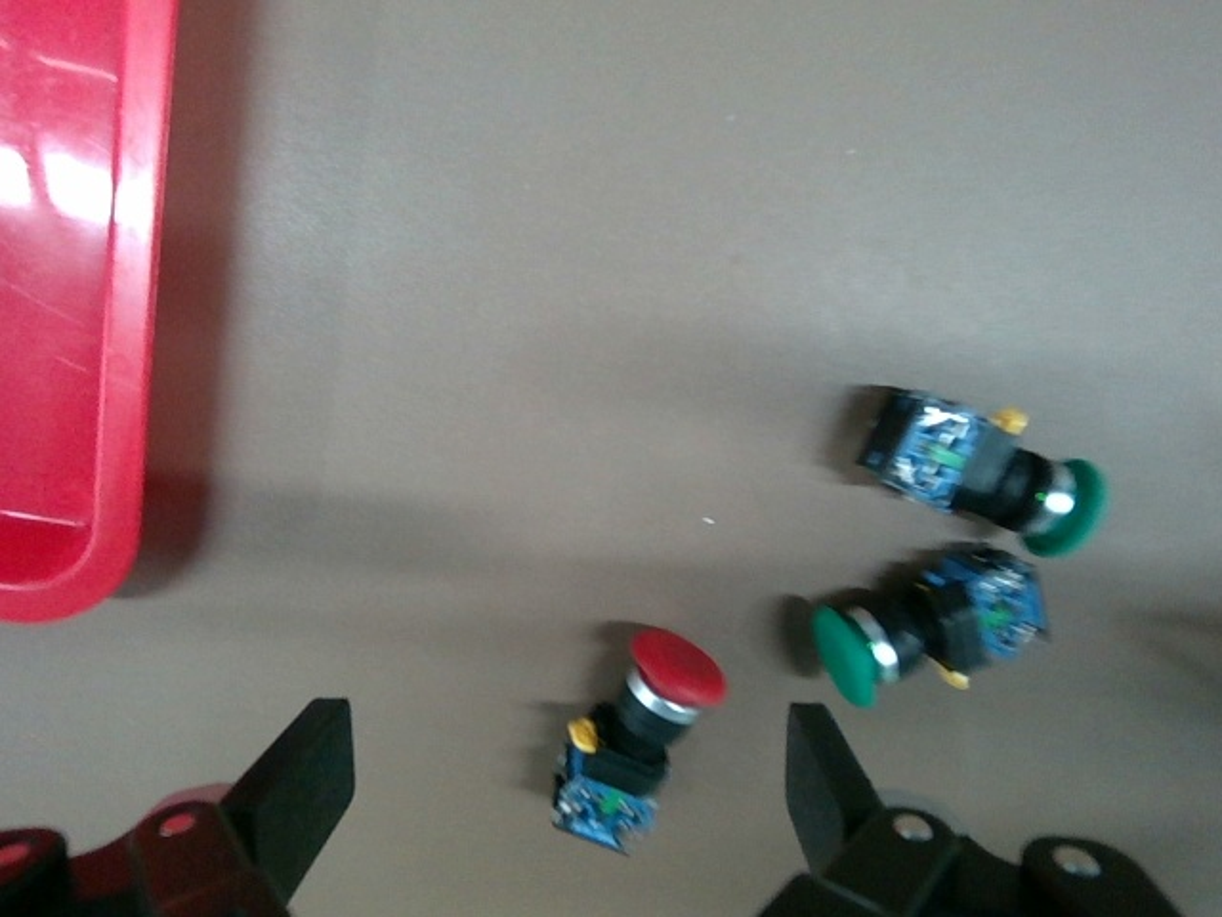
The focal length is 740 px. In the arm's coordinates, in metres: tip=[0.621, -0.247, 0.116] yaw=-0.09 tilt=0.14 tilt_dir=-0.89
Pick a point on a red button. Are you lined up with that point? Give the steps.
Red button: at (680, 673)
Going straight down, the gripper lands at: (559, 575)
Offset right in the picture ≈ 0.042 m
Offset up in the picture ≈ -0.029 m
Picture right, in the arm's axes = (cos(yaw), sin(yaw)) = (cos(-0.09), sin(-0.09)) = (0.996, -0.090)
Picture up, in the arm's axes = (-sin(yaw), cos(yaw)) = (0.090, 0.996)
Move = offset right × picture right + offset up × picture up = 0.042 × (0.996, -0.090) + (-0.029) × (0.090, 0.996) = (0.039, -0.033) m
Goal = tip + move = (0.621, -0.247) + (0.039, -0.033) = (0.660, -0.280) m
Distance to move = √(0.039² + (-0.033)²) = 0.051 m
Lined up (within 0.02 m)? 0.051 ≥ 0.02, so no
